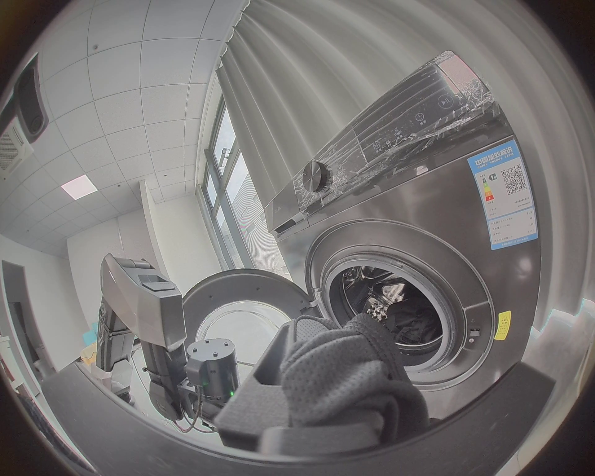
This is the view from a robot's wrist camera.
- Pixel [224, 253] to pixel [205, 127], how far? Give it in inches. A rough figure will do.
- 103 inches
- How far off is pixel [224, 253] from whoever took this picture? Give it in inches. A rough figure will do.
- 139 inches
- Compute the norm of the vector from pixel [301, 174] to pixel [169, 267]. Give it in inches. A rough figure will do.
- 149 inches
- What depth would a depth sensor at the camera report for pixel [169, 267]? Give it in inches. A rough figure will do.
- 111 inches
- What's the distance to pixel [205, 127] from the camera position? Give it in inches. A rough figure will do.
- 81 inches
